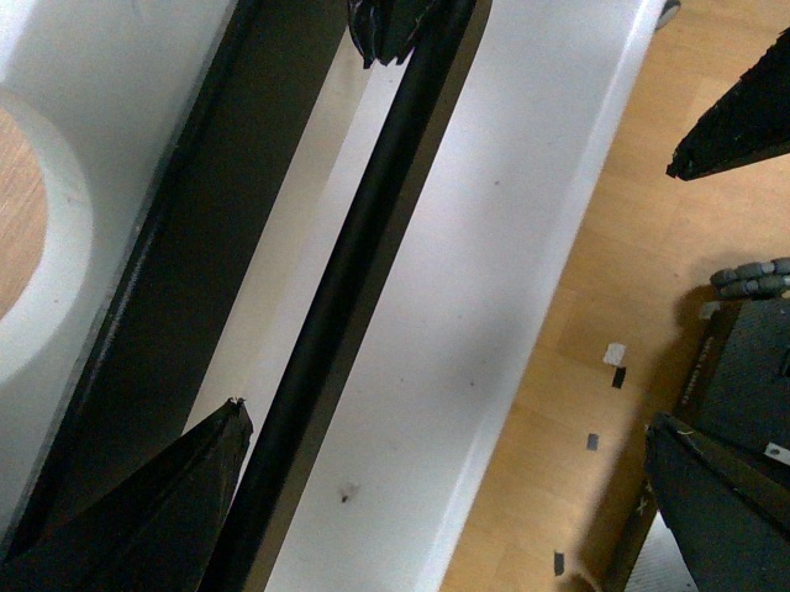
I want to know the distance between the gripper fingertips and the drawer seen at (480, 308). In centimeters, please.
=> 14.9 centimeters
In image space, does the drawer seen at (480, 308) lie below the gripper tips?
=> no
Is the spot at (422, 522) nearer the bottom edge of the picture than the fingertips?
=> yes
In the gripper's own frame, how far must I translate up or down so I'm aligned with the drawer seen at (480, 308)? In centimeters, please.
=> 5.6 centimeters down
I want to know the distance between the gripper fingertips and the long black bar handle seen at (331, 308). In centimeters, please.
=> 3.1 centimeters
